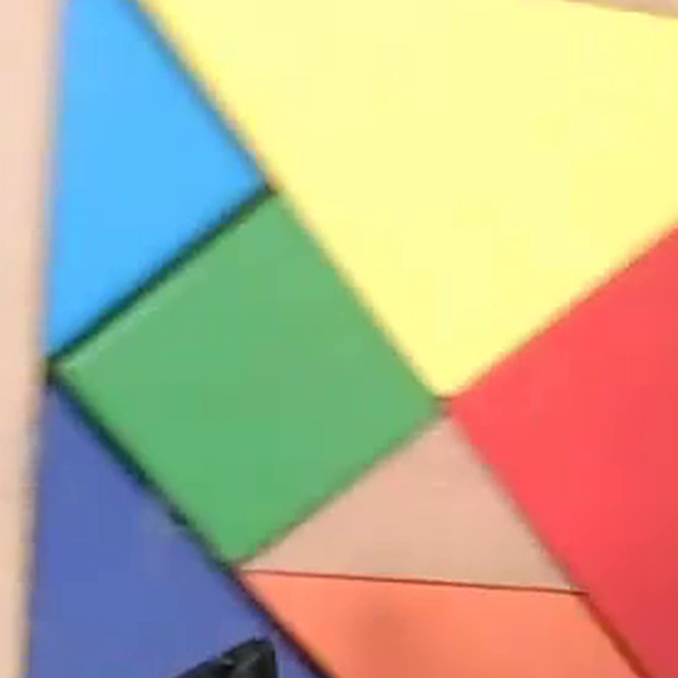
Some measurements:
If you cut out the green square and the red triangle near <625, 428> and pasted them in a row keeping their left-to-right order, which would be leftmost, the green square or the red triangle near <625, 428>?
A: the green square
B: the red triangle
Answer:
A: the green square
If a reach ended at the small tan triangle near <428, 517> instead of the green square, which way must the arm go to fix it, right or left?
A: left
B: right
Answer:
A: left
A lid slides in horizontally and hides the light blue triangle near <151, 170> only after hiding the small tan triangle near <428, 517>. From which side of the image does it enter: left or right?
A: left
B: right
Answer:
B: right
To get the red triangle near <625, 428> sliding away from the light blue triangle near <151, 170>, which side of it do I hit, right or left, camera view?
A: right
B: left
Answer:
B: left
